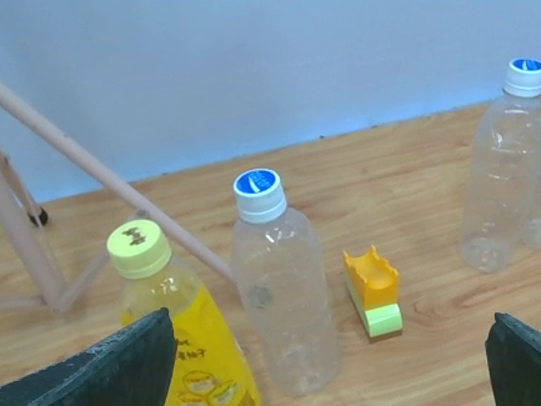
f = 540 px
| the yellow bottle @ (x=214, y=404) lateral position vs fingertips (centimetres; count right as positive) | -7.8 |
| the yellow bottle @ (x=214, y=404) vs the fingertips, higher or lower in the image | lower |
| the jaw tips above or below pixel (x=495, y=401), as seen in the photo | above |
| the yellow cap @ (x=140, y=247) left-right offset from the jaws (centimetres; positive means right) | -9.9 |
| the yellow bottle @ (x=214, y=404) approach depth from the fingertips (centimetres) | 6.7 |
